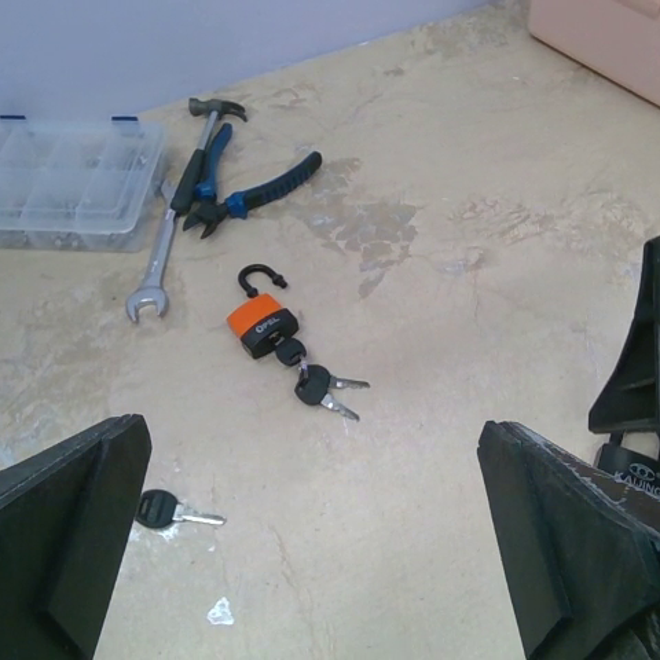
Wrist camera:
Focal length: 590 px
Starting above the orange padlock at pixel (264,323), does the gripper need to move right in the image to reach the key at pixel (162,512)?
no
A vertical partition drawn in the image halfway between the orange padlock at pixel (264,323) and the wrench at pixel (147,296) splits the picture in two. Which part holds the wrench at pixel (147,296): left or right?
left
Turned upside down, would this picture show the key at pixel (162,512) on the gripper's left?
no
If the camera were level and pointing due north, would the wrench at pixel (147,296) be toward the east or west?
west
